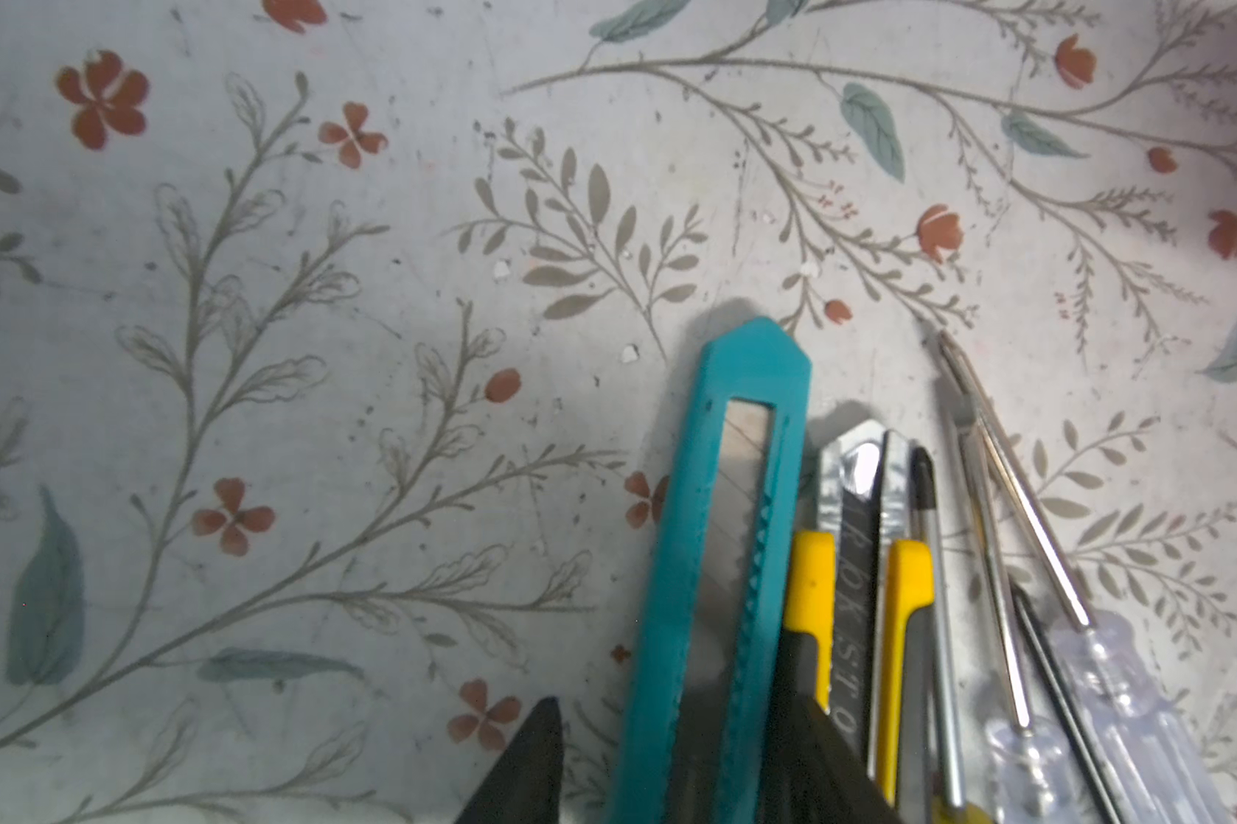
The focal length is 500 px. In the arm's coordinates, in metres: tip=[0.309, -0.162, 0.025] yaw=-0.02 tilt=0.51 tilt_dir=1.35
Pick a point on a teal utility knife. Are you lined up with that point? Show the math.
Teal utility knife: pixel (679, 815)
Where the gripper would land: (666, 719)
Offset right in the image ≈ 0.002 m
Offset up in the image ≈ -0.019 m
Image right, in the arm's axes = (cos(yaw), sin(yaw)) = (cos(-0.02), sin(-0.02)) = (1.000, -0.020)
Image up, in the arm's axes = (-sin(yaw), cos(yaw)) = (0.020, 1.000)
Move = offset right × image right + offset up × image up = 0.002 × (1.000, -0.020) + (-0.019) × (0.020, 1.000) = (0.002, -0.019) m
Goal = tip + move = (0.309, -0.162) + (0.002, -0.019) = (0.311, -0.181) m
Length of the move = √(0.002² + (-0.019)²) = 0.019 m
Lined up (within 0.02 m)? 0.019 < 0.02, so yes
